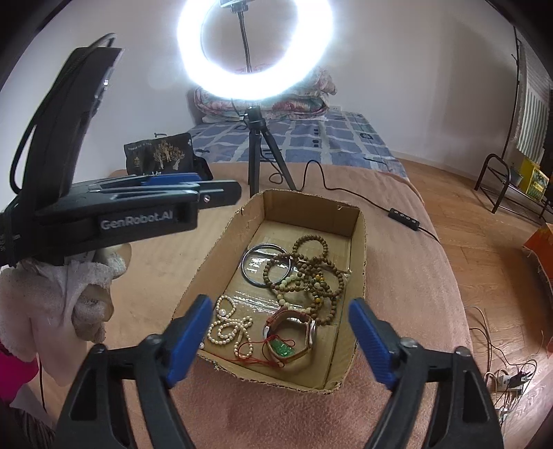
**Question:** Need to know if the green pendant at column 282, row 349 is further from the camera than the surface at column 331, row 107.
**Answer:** No.

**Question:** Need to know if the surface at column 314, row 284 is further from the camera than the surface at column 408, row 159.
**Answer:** No.

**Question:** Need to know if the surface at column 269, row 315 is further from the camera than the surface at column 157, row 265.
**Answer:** No.

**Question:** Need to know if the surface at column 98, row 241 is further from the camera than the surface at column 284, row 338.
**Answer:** No.

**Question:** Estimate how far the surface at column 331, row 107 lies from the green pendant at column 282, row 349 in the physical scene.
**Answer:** Approximately 158.7cm.

